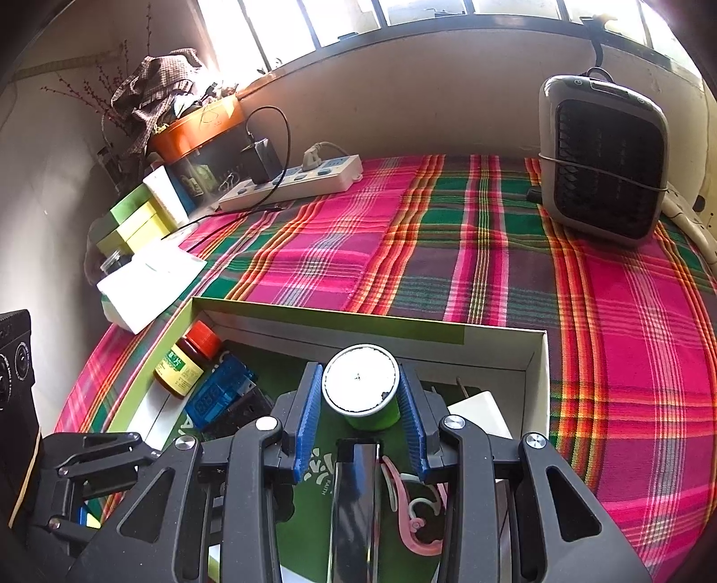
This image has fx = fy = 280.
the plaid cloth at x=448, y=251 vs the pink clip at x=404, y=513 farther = plaid cloth
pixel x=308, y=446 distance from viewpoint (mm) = 80
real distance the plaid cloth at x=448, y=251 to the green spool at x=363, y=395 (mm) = 140
